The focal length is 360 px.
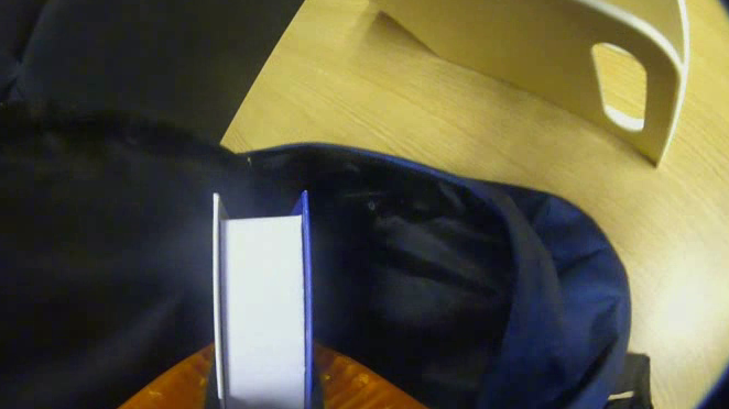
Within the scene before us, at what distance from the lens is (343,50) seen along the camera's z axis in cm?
36.5

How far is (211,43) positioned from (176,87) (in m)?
0.08

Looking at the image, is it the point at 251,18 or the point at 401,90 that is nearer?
the point at 401,90

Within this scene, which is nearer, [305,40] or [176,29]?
[176,29]

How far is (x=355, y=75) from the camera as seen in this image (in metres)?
0.35

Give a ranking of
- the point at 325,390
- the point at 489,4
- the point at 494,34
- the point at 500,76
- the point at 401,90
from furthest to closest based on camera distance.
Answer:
the point at 401,90, the point at 500,76, the point at 494,34, the point at 489,4, the point at 325,390

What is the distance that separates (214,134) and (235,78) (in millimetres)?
101

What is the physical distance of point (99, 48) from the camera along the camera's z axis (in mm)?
271

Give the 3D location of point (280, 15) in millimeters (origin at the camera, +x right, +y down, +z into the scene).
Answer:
(-94, -294, 414)

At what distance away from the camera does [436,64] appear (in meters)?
0.29

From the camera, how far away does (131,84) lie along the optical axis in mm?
330

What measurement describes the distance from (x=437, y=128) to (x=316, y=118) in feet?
0.48

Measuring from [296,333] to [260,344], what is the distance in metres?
0.01

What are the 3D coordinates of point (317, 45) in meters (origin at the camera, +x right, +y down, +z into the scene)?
(-0.044, -0.219, 0.393)

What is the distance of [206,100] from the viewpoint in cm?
42.5

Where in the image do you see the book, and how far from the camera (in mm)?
[261,343], 120 mm

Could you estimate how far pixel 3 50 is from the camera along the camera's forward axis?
182mm

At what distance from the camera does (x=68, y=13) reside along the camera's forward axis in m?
0.21
